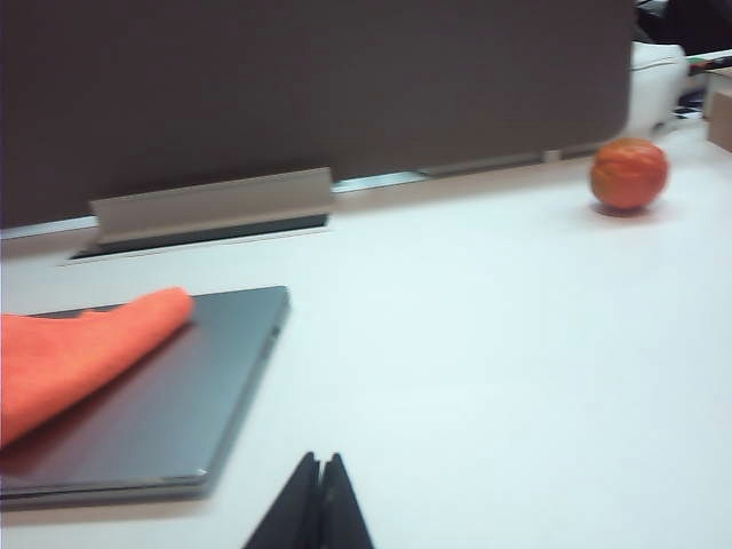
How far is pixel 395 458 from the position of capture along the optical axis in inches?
12.19

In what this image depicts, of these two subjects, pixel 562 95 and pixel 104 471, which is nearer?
pixel 104 471

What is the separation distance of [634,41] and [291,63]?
45.6 cm

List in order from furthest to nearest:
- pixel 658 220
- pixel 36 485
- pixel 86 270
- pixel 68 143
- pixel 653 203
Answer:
pixel 68 143, pixel 86 270, pixel 653 203, pixel 658 220, pixel 36 485

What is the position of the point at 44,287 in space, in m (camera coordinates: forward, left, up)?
(0.660, 0.415, -0.019)

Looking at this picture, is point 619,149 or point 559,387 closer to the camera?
point 559,387

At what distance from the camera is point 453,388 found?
35.7 centimetres

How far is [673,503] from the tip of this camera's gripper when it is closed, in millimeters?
234

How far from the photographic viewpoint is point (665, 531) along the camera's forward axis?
24.3 cm

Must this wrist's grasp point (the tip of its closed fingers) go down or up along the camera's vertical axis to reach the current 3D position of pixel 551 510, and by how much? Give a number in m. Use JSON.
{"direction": "down", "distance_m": 0.082}

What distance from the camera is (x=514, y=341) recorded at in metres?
0.394

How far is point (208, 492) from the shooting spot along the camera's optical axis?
310 mm

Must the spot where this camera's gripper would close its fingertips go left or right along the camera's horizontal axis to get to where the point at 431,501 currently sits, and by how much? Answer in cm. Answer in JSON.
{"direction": "right", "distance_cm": 4.1}

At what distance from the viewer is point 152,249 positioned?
2.386 ft

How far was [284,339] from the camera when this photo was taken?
451 millimetres

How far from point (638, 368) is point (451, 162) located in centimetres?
48.0

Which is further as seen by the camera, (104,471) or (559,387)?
(559,387)

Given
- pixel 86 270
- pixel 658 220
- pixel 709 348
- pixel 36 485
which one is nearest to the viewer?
pixel 36 485

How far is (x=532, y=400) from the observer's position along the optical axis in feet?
1.095

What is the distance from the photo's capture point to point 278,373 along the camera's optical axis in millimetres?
408

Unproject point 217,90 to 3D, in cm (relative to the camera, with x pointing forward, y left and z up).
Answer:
(73.2, 21.7, 25.5)

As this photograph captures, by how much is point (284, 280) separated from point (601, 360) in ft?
1.071

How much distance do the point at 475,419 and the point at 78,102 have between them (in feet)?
2.406

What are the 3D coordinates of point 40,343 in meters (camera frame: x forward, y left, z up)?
(0.374, 0.238, -0.051)

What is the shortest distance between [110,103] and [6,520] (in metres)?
0.610

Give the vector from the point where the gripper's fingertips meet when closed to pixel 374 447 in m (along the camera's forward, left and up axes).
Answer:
(0.224, -0.010, -0.070)
